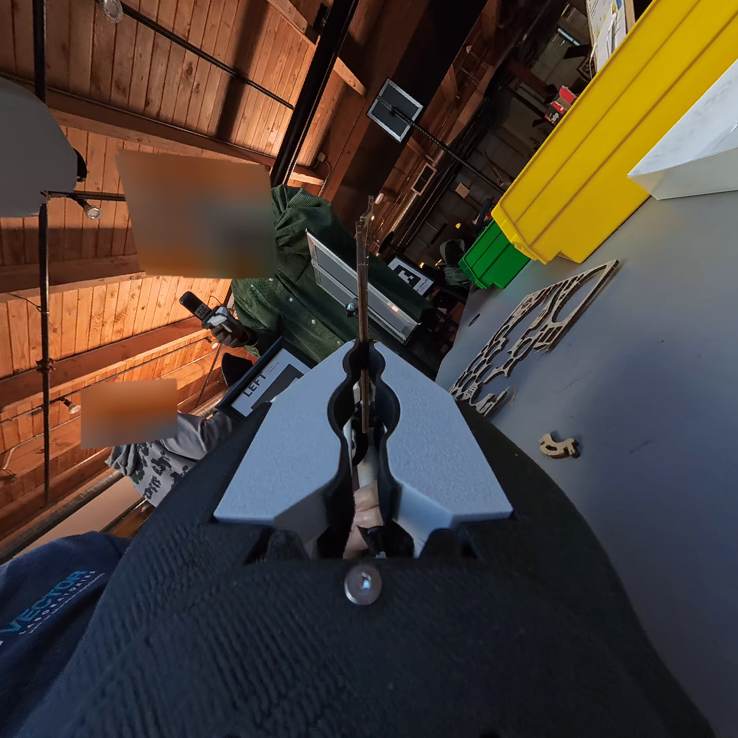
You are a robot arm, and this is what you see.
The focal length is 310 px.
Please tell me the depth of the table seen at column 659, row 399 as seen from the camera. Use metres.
0.128 m

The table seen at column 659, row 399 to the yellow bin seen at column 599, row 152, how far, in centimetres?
25.4 cm

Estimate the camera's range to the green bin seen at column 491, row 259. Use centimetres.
59.6 cm

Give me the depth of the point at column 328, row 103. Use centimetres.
411.0 cm

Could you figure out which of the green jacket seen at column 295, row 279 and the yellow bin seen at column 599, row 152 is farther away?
the green jacket

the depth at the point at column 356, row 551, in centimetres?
26.3 cm

